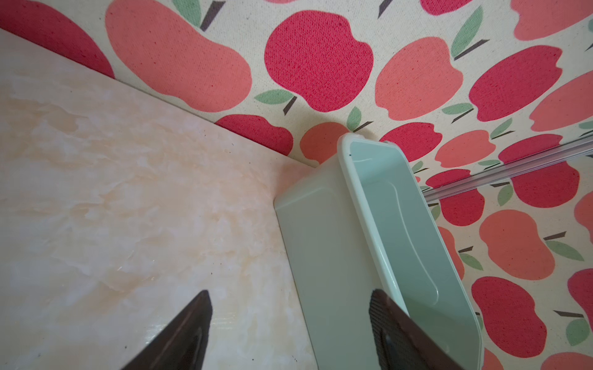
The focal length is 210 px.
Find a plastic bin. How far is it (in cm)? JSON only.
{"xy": [363, 242], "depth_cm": 26.0}
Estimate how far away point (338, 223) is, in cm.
29.1
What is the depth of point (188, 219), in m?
0.295
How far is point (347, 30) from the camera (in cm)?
28.9
